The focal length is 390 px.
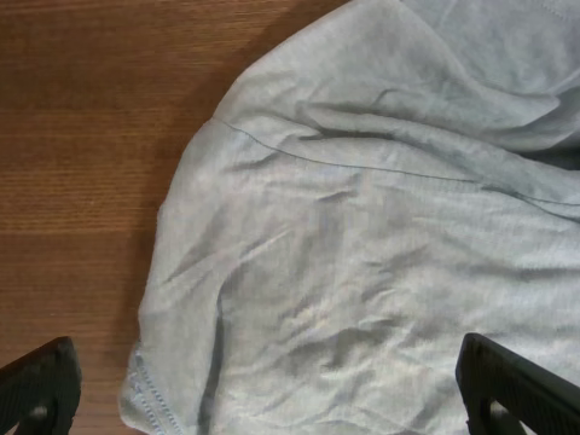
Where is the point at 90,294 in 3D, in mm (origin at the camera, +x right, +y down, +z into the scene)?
(-104, 40, 198)

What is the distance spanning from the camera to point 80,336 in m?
0.197

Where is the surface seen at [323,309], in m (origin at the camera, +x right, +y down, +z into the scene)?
(0.017, 0.047, 0.202)

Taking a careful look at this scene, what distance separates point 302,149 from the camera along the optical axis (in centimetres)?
20.1

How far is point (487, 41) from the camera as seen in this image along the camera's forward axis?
0.681 ft

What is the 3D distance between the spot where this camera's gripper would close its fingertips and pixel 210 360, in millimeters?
115

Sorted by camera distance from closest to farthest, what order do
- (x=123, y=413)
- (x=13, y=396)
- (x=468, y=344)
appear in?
1. (x=13, y=396)
2. (x=468, y=344)
3. (x=123, y=413)

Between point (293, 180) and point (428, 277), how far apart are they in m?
0.085

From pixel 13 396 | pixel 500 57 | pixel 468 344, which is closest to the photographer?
pixel 13 396

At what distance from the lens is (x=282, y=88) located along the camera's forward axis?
0.655 feet

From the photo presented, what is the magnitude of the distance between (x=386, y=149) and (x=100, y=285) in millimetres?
163

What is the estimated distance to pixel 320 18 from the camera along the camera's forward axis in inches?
7.71

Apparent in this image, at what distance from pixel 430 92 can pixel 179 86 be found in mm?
130

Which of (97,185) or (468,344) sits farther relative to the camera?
(97,185)

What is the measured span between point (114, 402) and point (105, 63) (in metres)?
0.177

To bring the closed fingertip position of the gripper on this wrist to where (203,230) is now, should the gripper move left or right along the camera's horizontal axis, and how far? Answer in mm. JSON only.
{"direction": "left", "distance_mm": 38}

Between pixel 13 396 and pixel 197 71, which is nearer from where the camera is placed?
pixel 13 396

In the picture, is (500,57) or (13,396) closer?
(13,396)

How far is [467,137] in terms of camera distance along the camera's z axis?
202 mm

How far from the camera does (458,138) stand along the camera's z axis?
201 millimetres

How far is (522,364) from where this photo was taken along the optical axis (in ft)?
0.254

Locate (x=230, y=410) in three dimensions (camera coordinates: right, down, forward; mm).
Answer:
(-31, 99, 198)

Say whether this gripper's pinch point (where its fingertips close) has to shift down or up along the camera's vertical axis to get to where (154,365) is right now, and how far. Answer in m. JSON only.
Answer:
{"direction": "down", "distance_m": 0.038}

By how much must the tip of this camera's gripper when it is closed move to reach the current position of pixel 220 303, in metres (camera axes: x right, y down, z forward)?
(-0.030, 0.010, 0.104)

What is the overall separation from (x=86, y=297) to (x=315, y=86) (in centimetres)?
16.1

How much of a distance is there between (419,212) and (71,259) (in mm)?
182

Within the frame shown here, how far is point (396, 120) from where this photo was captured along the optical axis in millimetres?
203
